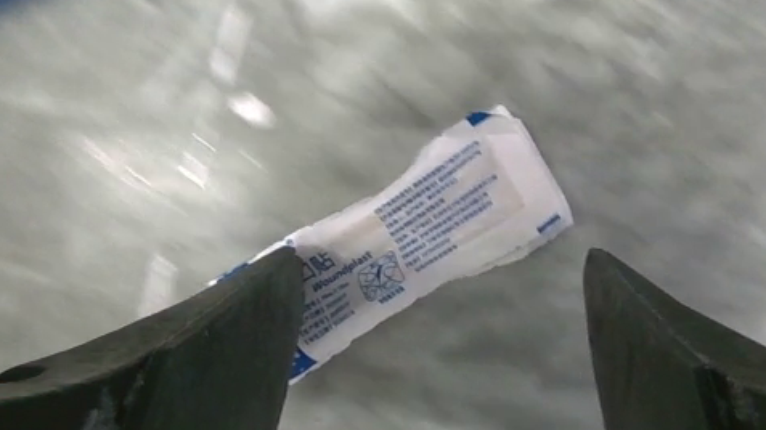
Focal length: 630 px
### How much left-right adjustment before the fingers are lined up with the white plaster packet seen at (479,199)?
1 centimeter right

